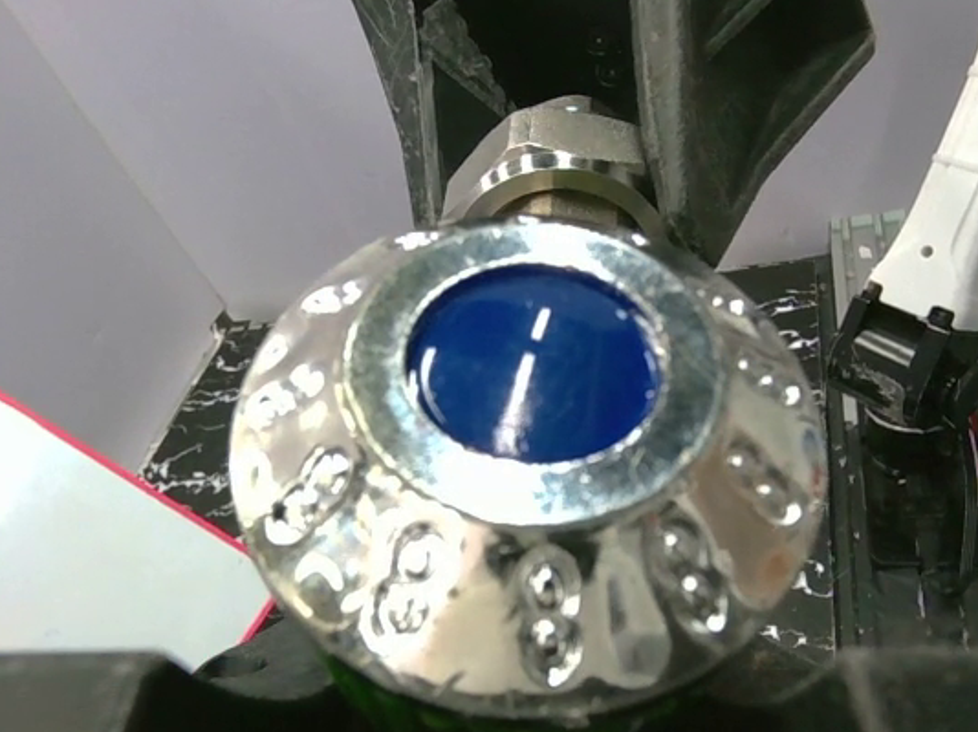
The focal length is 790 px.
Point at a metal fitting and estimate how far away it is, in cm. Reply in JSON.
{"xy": [555, 167], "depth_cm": 12.0}
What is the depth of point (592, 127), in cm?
12.7
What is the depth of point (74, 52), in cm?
78.5
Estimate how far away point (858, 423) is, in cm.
58.2
